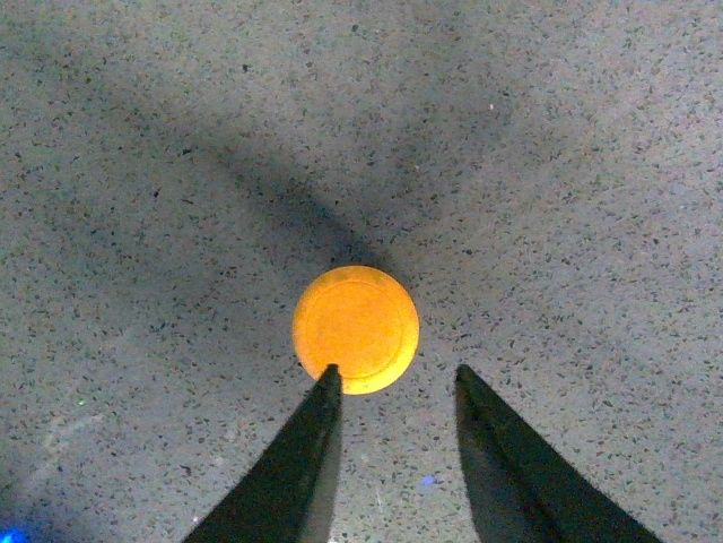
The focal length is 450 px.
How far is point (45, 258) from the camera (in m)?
0.209
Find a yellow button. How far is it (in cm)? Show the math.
Location: (355, 316)
Edges: (299, 301), (412, 356)
Span in pixels = √((412 - 299)² + (356 - 301)²) = 126 px
Physical span ≈ 3.6 cm
Depth = focal length · physical span / span in pixels = 450 · 3.6 / 126 = 12.9 cm
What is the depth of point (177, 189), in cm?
20.9
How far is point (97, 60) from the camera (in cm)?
21.6
